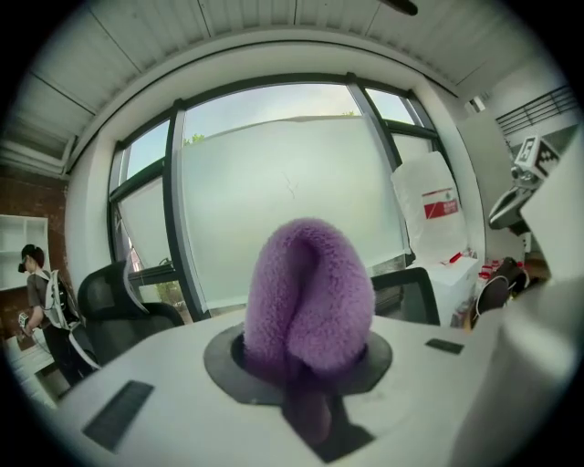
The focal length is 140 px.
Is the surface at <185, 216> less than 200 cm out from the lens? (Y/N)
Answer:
Y.
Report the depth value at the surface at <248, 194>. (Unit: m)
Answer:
0.905 m or so.
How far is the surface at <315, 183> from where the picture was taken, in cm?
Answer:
Roughly 93.7 cm.
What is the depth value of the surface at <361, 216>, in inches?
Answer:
Around 38.0 in.
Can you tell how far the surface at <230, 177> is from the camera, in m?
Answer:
Approximately 0.894 m.
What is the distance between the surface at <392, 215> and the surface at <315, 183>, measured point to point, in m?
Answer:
Approximately 0.700 m.
